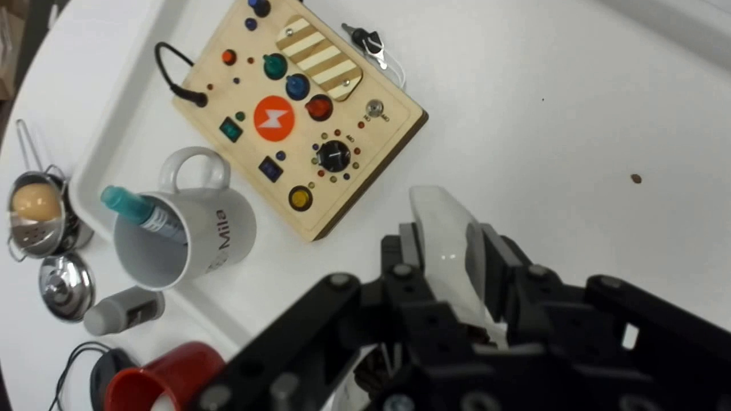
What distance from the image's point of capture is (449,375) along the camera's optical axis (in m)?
0.078

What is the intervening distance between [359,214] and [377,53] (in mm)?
143

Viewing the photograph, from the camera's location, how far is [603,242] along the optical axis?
1.067ft

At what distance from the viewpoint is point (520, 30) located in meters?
0.332

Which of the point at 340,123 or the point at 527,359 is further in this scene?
the point at 340,123

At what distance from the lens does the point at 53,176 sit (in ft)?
1.573

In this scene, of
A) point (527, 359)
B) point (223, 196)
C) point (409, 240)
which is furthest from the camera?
point (223, 196)

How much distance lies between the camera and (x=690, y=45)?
0.969 feet

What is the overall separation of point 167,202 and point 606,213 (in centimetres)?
34.5

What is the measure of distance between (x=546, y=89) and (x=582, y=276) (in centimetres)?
15.1

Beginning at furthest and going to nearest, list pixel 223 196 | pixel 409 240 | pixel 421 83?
pixel 223 196, pixel 421 83, pixel 409 240

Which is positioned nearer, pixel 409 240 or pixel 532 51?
pixel 409 240

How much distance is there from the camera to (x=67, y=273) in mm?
506

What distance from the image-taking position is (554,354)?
9.4 cm

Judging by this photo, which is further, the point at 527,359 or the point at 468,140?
the point at 468,140

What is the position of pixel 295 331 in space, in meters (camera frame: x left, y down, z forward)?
(0.016, 0.030, 0.099)

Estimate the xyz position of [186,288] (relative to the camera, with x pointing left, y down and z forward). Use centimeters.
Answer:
(18.7, 8.8, 44.0)

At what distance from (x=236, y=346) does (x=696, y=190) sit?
1.353ft

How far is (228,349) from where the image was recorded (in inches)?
16.43

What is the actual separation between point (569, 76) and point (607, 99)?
0.032 meters

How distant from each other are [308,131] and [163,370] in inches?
10.39

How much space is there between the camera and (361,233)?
38.9 cm

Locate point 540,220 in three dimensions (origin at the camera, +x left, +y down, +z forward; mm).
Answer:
(-142, 12, 339)
